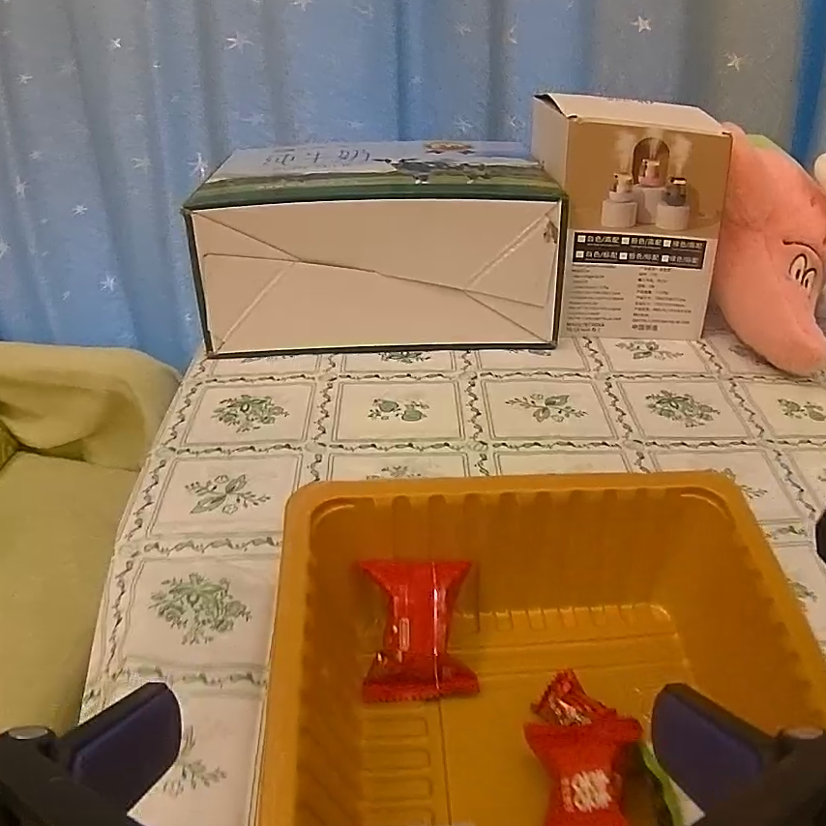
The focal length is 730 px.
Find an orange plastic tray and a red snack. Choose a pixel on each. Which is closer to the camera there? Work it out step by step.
Orange plastic tray: pixel (637, 581), depth ≈ 34.9 cm
Red snack: pixel (412, 669), depth ≈ 31.0 cm
Comparison: 31.0 < 34.9
Closer to the camera: red snack
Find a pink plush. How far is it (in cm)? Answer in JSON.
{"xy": [777, 223], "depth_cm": 51.5}
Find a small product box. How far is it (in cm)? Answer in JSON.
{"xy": [642, 171], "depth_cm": 47.5}
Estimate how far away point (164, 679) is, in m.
0.320
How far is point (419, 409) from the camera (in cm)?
48.3
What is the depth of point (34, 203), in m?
0.919
